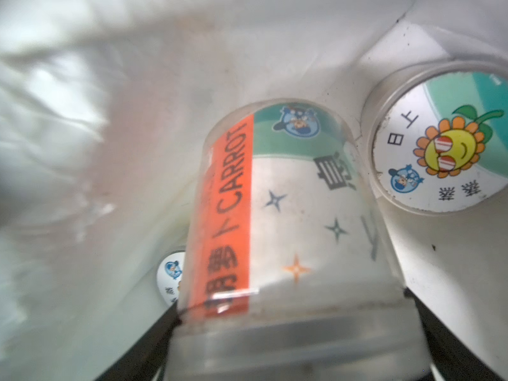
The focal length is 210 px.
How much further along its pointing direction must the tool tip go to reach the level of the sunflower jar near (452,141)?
4.9 centimetres

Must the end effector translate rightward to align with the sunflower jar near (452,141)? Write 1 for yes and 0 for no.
1

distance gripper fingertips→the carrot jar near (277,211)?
5.1 centimetres

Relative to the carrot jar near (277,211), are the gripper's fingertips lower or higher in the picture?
lower

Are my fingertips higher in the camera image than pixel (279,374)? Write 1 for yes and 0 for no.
1

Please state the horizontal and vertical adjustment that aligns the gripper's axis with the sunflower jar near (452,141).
right by 8.3 centimetres, then up by 5.6 centimetres

